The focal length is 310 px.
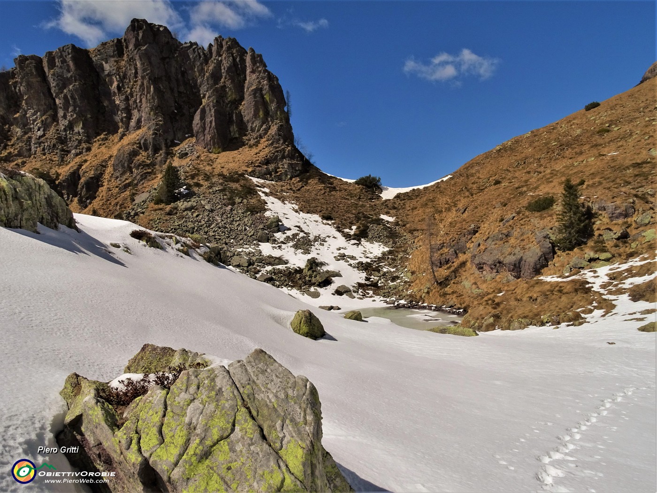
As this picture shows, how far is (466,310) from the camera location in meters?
29.3

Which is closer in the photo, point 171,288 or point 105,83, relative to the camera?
point 171,288

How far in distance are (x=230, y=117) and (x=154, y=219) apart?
33225 millimetres

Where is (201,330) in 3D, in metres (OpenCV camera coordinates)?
(-4.51, 2.98, 11.11)

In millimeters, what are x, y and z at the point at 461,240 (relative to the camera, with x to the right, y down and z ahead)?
(16499, -786, 38750)

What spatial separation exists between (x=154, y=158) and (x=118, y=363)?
68264 mm

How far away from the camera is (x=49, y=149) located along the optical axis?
220ft

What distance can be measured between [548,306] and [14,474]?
85.4 ft

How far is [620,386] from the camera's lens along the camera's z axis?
35.0 feet

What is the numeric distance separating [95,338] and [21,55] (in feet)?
315

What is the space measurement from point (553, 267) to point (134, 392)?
30.8 meters

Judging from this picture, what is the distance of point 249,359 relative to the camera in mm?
5055

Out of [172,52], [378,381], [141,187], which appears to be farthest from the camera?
[172,52]

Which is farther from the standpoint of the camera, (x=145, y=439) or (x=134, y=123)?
(x=134, y=123)

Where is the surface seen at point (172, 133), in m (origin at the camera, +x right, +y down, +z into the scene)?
(-33.92, -24.71, 68.12)

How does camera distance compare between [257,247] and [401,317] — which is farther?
[257,247]

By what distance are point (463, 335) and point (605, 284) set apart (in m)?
10.8

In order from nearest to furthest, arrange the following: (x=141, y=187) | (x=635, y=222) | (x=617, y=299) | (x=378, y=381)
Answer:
1. (x=378, y=381)
2. (x=617, y=299)
3. (x=635, y=222)
4. (x=141, y=187)

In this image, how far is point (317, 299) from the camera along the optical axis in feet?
124

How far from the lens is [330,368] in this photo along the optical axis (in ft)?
37.2

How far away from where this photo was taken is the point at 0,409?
13.9ft

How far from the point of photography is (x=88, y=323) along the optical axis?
27.5 ft

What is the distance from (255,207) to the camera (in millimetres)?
53281
